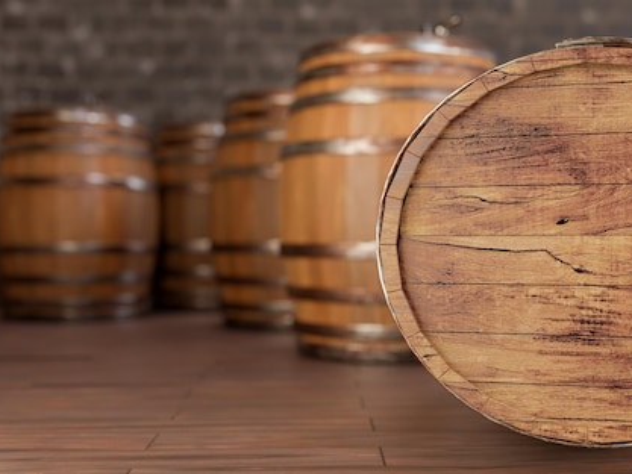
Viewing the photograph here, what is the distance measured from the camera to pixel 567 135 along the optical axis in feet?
4.93

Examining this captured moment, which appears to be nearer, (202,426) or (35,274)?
(202,426)

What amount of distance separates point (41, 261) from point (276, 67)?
7.41 feet

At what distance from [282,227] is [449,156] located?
129 cm

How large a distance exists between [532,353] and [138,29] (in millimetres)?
4522

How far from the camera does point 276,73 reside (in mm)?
5666

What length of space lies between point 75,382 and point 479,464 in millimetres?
1217

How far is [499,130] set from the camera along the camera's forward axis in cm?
154

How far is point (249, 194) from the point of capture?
3538 millimetres

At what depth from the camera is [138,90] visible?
220 inches

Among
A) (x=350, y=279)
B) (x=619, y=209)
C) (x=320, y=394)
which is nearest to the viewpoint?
(x=619, y=209)

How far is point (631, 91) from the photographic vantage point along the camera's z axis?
58.0 inches

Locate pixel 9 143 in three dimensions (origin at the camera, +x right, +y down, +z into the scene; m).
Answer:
(-1.27, -0.39, 4.03)

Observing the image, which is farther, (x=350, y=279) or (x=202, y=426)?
(x=350, y=279)

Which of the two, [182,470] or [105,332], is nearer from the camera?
[182,470]

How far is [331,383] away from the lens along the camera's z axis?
2.30 meters

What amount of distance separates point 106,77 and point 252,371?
3.45m

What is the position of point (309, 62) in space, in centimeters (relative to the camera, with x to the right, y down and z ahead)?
(-2, -51, 279)

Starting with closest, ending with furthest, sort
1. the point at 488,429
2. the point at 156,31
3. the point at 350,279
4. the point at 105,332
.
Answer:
1. the point at 488,429
2. the point at 350,279
3. the point at 105,332
4. the point at 156,31

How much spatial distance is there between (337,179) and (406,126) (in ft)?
0.80

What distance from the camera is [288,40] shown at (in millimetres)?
5661

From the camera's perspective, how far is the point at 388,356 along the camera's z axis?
2627mm

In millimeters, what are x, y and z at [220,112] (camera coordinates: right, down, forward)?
(-563, -735, 5635)
